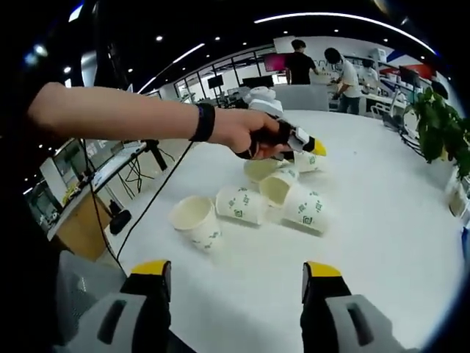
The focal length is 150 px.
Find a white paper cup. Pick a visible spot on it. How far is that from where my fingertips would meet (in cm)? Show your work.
Where the fingertips would meet: pixel (248, 250), depth ≈ 12.8 cm
White paper cup: pixel (193, 217), depth ≈ 25.5 cm
Forward = object depth - fingertip depth = 25.5 - 12.8 = 12.7 cm
Right of the fingertips ≈ -8.4 cm
Down from the fingertips ≈ -0.4 cm
Distance = √(forward² + right² + down²) = √(12.7² + (-8.4)² + (-0.4)²) = 15.2 cm
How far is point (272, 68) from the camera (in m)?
2.107
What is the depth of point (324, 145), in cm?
44.7
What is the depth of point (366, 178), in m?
0.284
